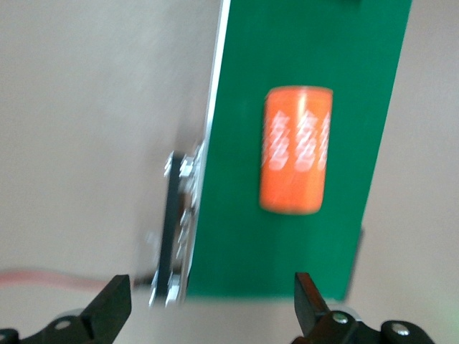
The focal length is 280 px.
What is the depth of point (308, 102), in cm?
19.6
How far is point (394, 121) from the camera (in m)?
0.321
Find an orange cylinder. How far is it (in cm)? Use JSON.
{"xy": [297, 158], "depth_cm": 20.3}
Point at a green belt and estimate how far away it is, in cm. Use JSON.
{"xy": [237, 214], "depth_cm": 22.4}
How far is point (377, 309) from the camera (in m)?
0.359
